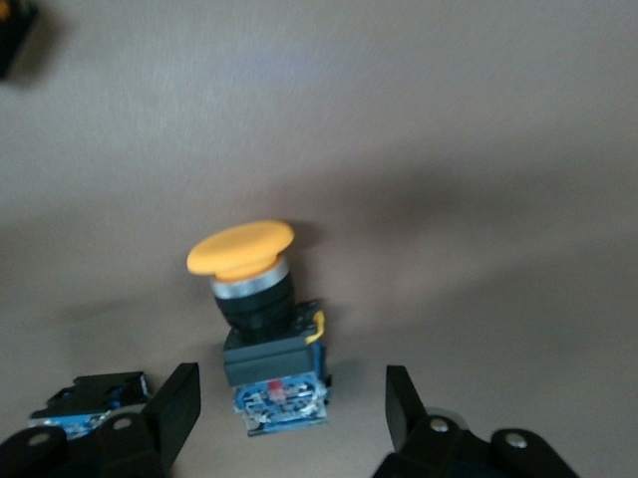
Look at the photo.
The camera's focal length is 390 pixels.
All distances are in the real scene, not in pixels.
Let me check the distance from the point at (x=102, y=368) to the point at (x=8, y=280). It comes to 5.6 cm.
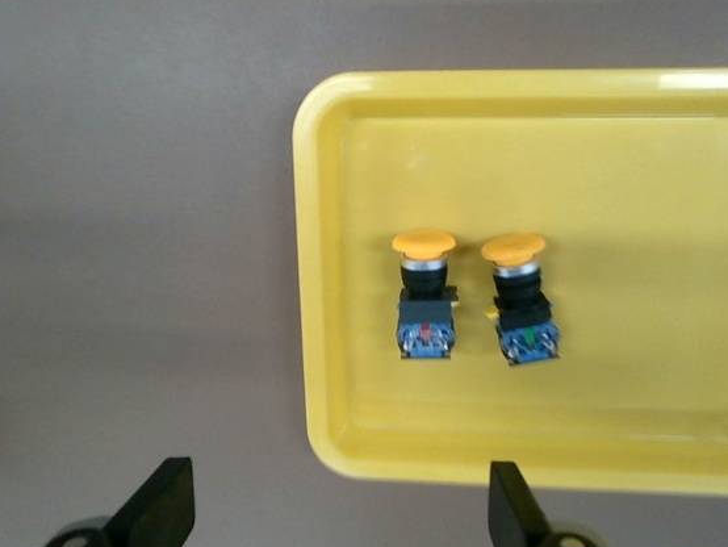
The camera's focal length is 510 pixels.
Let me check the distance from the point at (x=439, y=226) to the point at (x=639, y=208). It comes to 12.4 cm.
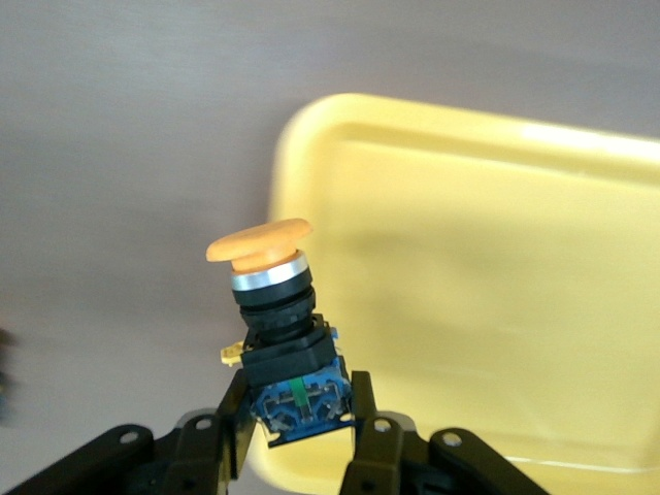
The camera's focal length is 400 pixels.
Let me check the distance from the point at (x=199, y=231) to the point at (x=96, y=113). It comes to 8.9 cm.
